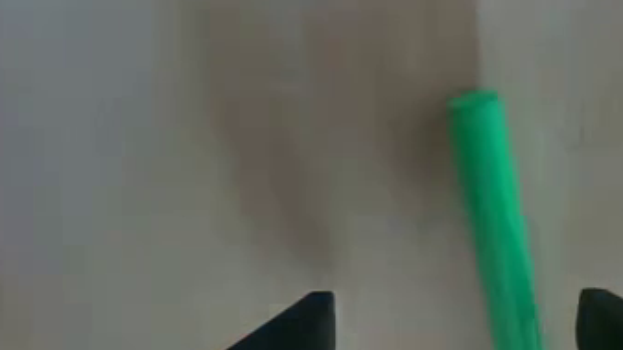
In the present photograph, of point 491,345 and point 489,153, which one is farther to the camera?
point 491,345

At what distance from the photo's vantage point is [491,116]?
9.7 centimetres

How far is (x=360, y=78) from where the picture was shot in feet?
0.331

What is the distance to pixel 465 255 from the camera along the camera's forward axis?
4.49 inches

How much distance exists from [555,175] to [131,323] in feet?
0.294

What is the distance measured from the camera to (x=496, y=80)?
0.321 feet

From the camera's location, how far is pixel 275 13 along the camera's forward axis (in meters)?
0.098

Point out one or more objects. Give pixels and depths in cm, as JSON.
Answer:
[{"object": "green pen", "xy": [494, 280], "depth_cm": 10.7}]

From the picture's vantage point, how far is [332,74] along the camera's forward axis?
0.334ft

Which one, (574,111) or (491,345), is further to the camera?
(491,345)

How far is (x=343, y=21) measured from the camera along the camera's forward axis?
97 millimetres

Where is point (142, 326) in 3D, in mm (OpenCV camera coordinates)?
(-34, 32, 129)

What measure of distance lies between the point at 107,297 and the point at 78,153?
1.23 inches

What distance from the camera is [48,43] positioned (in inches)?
4.09

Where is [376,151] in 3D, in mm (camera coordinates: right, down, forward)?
(12, -4, 107)

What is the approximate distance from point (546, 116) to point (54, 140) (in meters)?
0.084

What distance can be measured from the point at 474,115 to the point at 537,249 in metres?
0.034
